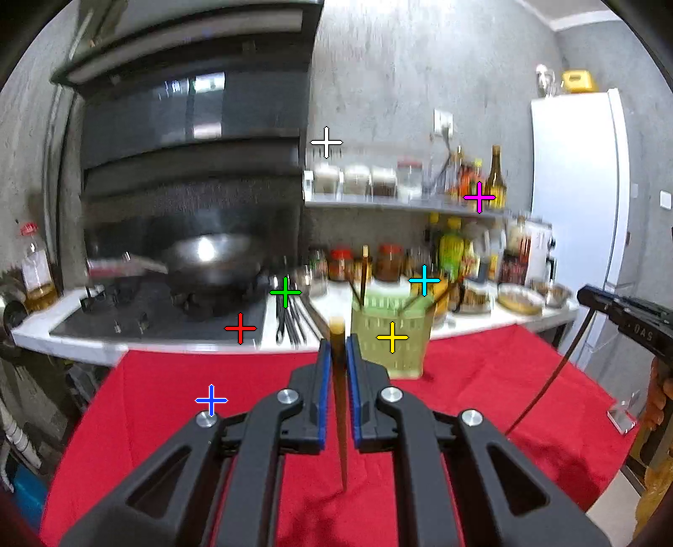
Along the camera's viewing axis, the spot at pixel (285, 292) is 77.3 cm out.
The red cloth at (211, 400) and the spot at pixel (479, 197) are 100.5 cm apart.
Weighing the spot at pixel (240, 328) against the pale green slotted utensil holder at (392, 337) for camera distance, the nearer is the pale green slotted utensil holder at (392, 337).
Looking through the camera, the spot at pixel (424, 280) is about 57.8 cm away.
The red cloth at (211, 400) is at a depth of 35.0 cm.
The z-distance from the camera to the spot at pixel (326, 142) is 77.3 cm.
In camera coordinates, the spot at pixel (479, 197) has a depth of 81.6 cm.
